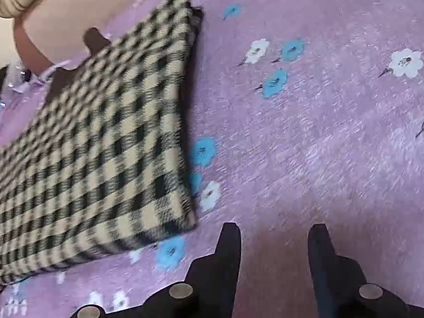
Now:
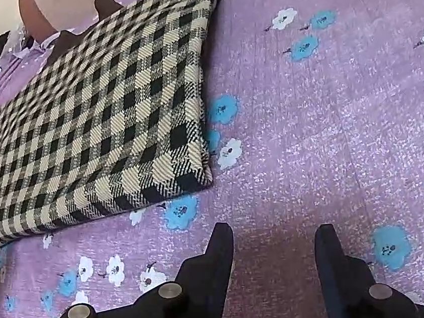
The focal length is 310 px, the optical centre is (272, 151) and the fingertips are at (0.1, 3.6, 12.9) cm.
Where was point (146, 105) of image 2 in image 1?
[133, 153]
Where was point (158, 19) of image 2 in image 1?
[139, 62]
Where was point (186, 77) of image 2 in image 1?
[163, 127]
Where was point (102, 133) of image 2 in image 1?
[98, 178]
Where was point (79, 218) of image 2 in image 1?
[86, 257]
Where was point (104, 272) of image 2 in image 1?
[111, 305]
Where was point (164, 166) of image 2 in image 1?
[150, 214]
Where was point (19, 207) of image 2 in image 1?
[32, 247]
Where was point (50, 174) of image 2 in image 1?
[57, 216]
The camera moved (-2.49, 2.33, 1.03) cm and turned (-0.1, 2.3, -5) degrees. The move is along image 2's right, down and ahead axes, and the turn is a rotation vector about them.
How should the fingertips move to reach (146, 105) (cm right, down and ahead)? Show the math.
Same point in image 1: (133, 153)
Lens distortion: noticeable, but triangulation still works here
Corrected for the turn = (133, 153) rotated by (0.1, -2.3, 5) degrees = (118, 140)
Parallax in y = 140 − 105 = 35 px
Pixels from centre = 140 − 151 = -11 px
Depth = (focal length × move down − pixels from centre × move ahead) ÷ parallax = (310 × 2.33 − (-11) × 1.03) ÷ 35 = (722.3 − (-11.33)) ÷ 35 = 733.63 ÷ 35 = 21.0 cm
Right of the camera ≈ -9.1 cm
Down from the camera ≈ -3.3 cm
Offset = (right, down, depth) − fingertips = (-9.1, -3.3, 21.0) − (0.1, 3.6, 12.9) = (-9.2, -6.9, 8.1) cm
Between the fingers? no
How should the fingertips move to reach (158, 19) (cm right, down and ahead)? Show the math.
Same point in image 1: (139, 62)
Lens distortion: too large to triangulate
Depth ≈ 24.3 cm
Right of the camera ≈ -10.1 cm
Down from the camera ≈ -11.6 cm
Offset = (right, down, depth) − fingertips = (-10.1, -11.6, 24.3) − (0.1, 3.6, 12.9) = (-10.2, -15.2, 11.4) cm
Between the fingers? no
